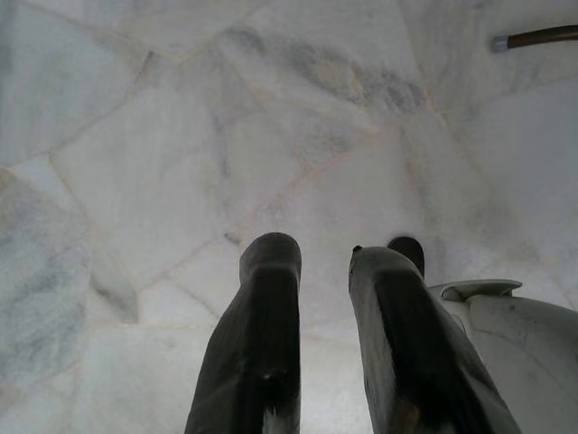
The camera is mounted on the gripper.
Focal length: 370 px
Query: Give the 3D distance separating the surface at x=171, y=404 and the surface at x=452, y=97.
Result: approx. 76.3 centimeters
Query: Give the 3D distance separating the surface at x=56, y=343 and the surface at x=387, y=136.
Result: approx. 74.2 centimeters
Query: Give the 3D distance separating the surface at x=299, y=82 and the surface at x=60, y=358.
Result: approx. 69.9 centimeters
Query: How much distance separates the camera from the surface at x=299, y=82?
Result: approx. 68.5 centimeters
Query: How far away from the viewer does the surface at x=171, y=404 sit?
Result: approx. 69.9 centimeters
Query: Is the surface at x=349, y=207 at less than 40 centimeters from the camera?
Result: no
Query: Depth of the surface at x=452, y=97 from the viewer?
Result: approx. 66.1 centimeters
